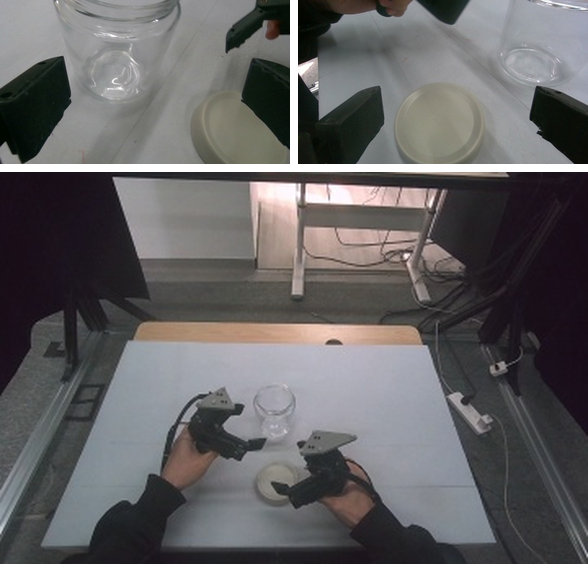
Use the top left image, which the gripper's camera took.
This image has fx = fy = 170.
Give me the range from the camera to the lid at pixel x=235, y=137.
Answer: Looks like 6 in.
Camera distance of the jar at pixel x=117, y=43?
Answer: Around 8 in.
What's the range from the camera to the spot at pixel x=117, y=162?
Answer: Roughly 6 in from the viewpoint.
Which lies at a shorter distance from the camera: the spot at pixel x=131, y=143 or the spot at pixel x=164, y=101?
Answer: That would be the spot at pixel x=131, y=143.
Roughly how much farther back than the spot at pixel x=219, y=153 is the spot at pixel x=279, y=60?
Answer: Close to 4 in.
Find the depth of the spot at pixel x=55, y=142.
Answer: About 6 in from the camera.
